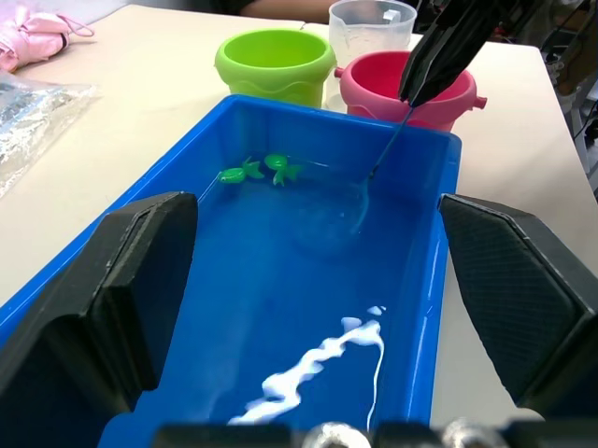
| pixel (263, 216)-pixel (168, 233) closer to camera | pixel (168, 233) |
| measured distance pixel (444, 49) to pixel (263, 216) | 17.2 cm |
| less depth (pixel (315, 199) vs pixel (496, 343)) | pixel (496, 343) |
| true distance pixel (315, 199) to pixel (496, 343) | 24.1 cm |
